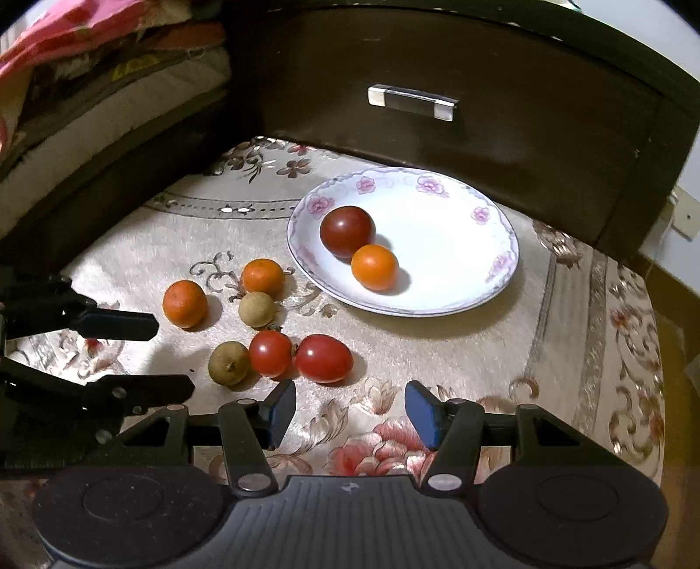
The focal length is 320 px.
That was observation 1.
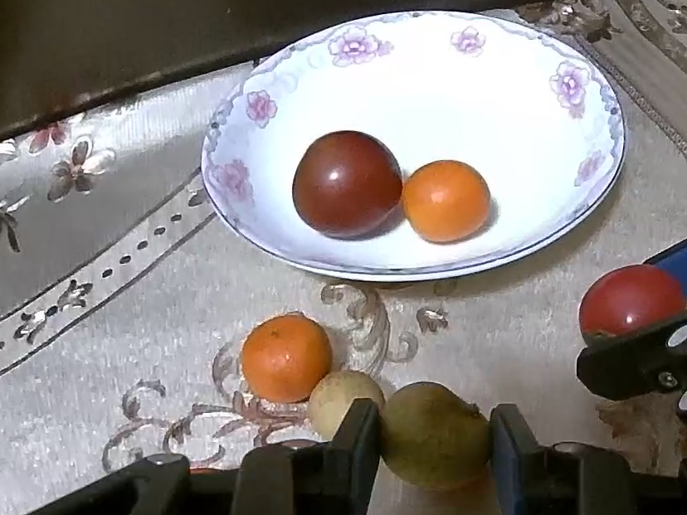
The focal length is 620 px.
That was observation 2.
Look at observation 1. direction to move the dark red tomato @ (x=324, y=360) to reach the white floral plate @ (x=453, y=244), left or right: right
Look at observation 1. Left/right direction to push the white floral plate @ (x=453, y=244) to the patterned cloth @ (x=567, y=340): right.
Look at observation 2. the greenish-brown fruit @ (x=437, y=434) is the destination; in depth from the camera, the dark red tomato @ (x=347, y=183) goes closer
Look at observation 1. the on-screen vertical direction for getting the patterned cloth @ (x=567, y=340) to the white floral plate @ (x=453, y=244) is up
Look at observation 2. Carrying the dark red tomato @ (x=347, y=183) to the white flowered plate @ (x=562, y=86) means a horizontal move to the right in the frame.
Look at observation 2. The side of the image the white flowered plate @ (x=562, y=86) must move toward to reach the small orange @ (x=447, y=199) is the left.
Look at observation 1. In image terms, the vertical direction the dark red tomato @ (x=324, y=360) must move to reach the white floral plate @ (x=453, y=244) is up.
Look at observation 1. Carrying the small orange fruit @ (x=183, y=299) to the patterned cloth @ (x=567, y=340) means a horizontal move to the right in the frame.
